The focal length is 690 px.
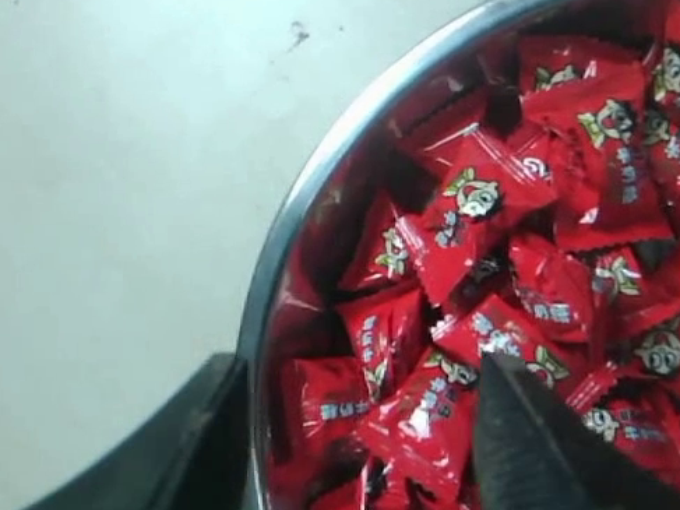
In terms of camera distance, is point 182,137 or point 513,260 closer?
point 513,260

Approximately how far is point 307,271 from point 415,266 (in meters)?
0.03

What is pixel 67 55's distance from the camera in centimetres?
26.6

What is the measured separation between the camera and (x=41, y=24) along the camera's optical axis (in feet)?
0.89

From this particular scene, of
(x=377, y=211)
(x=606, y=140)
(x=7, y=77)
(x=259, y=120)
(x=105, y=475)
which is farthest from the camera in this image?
(x=7, y=77)

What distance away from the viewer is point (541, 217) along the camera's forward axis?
0.18 meters

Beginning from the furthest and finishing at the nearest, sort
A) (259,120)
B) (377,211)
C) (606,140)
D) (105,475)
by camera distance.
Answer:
(259,120) → (377,211) → (606,140) → (105,475)

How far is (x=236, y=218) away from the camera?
0.24 m

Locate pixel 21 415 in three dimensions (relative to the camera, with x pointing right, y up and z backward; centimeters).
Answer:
(-12.1, -6.1, -27.3)

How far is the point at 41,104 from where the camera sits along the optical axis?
270 mm

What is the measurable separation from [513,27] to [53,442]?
220 mm

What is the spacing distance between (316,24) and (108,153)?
93mm

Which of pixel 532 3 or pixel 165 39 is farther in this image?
pixel 165 39

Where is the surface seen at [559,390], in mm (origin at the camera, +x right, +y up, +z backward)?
(56, -35, -177)

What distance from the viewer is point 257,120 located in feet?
0.78

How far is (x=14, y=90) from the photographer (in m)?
0.28

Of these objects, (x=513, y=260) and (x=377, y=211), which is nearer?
(x=513, y=260)

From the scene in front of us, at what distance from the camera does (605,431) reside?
0.577ft

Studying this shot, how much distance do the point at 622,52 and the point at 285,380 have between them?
5.01 inches

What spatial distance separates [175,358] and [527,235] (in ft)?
0.44

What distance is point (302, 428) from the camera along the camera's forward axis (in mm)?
201

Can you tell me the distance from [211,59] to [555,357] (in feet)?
0.51

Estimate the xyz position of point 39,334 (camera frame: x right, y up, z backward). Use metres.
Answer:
(-0.114, -0.030, -0.270)
